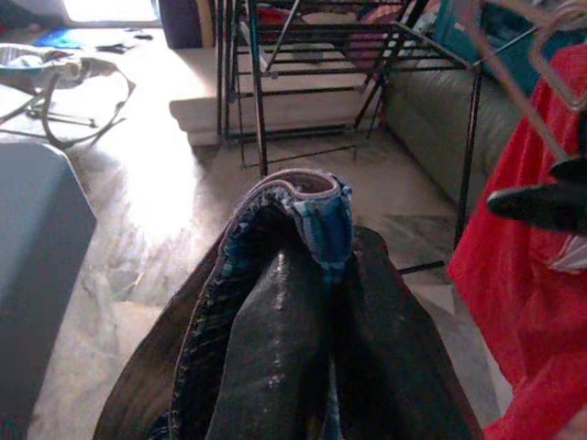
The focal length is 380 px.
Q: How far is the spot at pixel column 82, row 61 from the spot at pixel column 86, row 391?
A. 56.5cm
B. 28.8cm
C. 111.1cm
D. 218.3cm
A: C
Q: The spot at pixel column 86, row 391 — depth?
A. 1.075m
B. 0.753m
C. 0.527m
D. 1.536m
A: B
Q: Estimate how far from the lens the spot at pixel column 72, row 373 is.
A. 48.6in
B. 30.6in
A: B
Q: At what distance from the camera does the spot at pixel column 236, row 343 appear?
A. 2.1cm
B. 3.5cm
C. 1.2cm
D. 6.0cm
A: D
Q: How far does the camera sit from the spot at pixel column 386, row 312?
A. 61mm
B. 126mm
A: A
